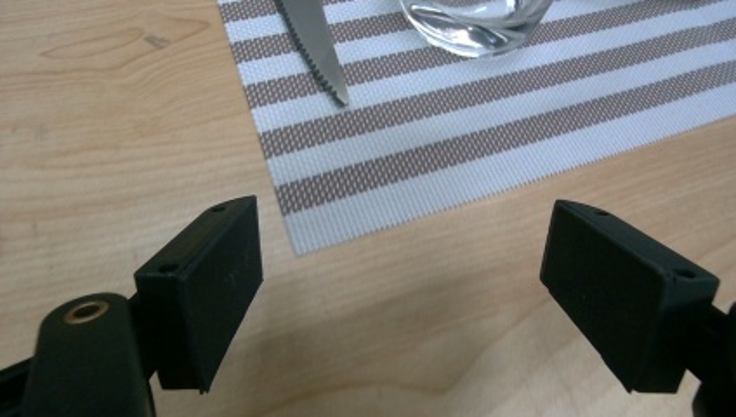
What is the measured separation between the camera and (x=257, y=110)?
142 millimetres

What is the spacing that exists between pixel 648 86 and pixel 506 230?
0.103 metres

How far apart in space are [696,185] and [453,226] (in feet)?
0.338

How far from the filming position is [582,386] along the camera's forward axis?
115mm

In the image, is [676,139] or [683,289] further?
[676,139]

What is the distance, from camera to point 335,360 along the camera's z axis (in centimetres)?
11.2

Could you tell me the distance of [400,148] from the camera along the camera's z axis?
141 millimetres

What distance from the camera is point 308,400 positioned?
10.7cm

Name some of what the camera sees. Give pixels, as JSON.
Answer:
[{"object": "glass", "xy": [473, 23]}]

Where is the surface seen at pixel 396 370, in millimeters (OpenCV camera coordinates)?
(8, 48, 112)

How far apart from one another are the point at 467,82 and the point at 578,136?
1.96 inches

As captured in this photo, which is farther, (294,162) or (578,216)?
(294,162)

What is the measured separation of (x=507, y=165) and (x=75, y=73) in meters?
0.167

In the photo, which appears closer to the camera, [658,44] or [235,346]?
[235,346]

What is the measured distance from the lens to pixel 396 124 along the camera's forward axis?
145 mm

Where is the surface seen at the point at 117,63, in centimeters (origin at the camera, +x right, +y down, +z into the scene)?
(-9.7, -5.6, 14.4)

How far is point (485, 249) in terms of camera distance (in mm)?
129

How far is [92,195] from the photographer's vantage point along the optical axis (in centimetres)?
12.4
